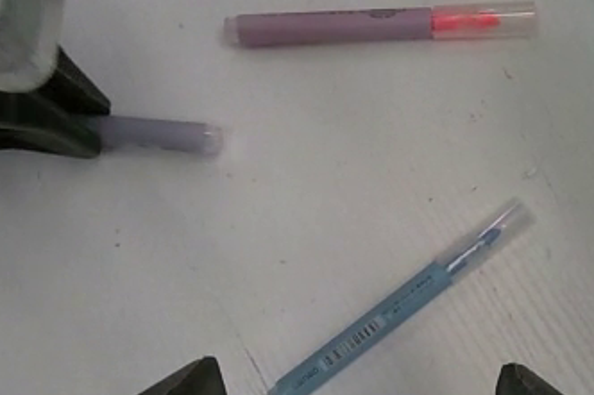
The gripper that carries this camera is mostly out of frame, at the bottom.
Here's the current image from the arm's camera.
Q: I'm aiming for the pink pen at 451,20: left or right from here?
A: Right.
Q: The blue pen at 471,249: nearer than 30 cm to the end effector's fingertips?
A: Yes.
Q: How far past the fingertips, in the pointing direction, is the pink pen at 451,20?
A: 17.2 cm.
